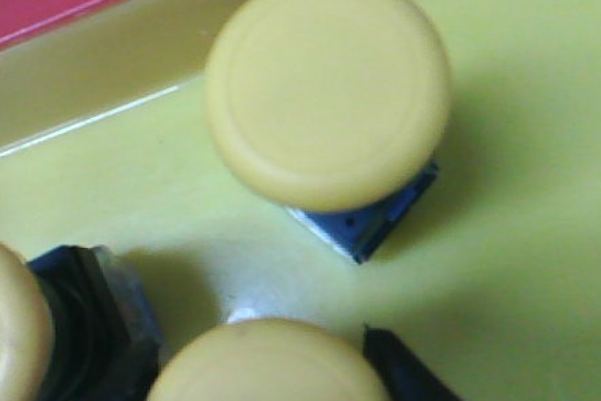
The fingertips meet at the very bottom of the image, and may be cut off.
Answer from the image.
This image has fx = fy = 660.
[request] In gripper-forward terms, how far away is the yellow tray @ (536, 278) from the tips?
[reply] The fingertips would come level with the yellow tray @ (536, 278) after a forward move of 5.0 cm.
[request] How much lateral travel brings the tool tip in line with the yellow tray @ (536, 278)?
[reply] To be in line with the yellow tray @ (536, 278), the fingertips should slide 6.5 cm right.
